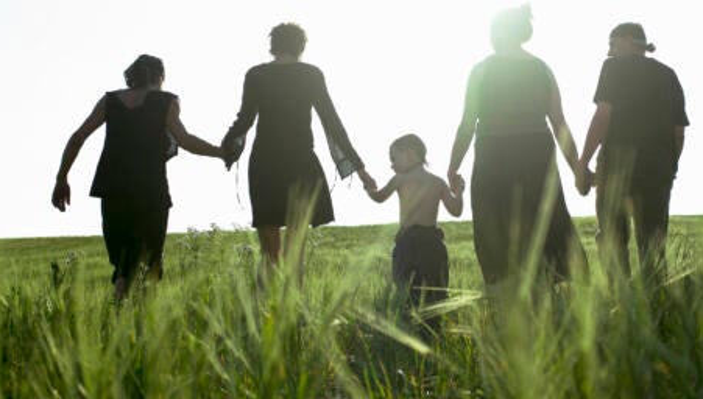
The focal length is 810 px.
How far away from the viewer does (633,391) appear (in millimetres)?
1554

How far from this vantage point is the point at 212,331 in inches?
102

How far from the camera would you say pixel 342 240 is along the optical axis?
62.4ft

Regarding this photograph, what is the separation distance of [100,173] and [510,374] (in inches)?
191

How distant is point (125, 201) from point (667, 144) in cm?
387

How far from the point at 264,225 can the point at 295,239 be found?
375 cm

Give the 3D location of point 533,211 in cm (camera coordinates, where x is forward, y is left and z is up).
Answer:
(509, -116, -7)

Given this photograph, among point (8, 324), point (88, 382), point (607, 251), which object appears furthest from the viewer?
point (8, 324)

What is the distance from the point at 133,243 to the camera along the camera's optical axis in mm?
5768

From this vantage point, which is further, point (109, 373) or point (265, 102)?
point (265, 102)

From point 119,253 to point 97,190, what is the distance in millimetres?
465

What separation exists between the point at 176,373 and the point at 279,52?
12.5ft

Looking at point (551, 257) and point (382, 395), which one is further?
point (551, 257)

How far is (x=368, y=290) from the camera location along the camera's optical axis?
6069mm

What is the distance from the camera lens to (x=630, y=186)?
562cm

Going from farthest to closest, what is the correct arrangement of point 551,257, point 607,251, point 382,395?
point 551,257 → point 382,395 → point 607,251

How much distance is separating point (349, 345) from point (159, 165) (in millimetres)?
2146

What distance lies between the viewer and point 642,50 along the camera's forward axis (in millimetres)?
5719

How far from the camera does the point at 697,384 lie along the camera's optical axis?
176 centimetres

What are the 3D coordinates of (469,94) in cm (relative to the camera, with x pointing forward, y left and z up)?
(519, -77, 68)

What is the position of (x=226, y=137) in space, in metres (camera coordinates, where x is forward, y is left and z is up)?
(5.90, 0.90, 0.45)

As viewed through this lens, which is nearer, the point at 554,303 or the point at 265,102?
the point at 554,303

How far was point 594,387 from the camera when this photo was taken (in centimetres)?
152
